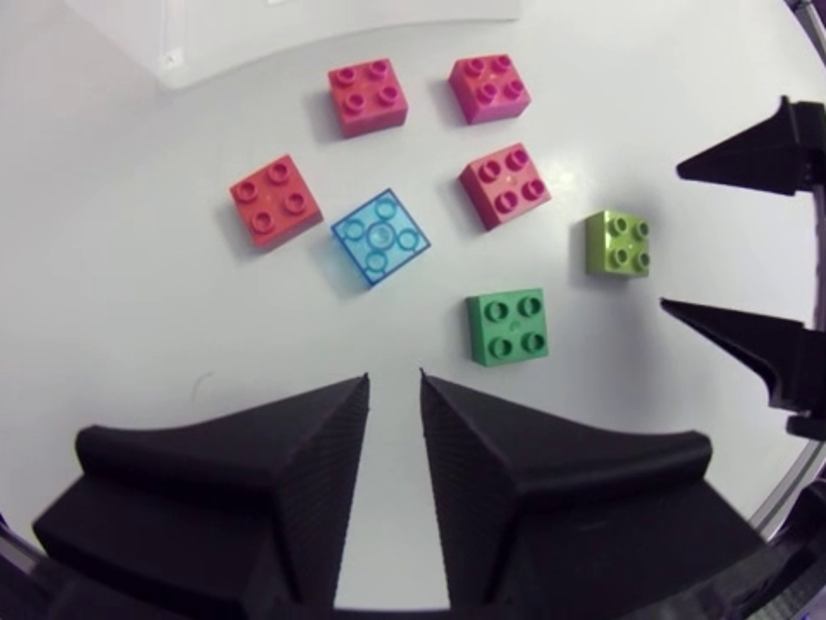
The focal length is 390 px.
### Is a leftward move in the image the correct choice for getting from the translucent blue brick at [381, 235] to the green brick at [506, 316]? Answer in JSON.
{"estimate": "no"}

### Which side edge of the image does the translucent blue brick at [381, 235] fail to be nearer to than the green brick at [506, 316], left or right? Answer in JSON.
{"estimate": "right"}

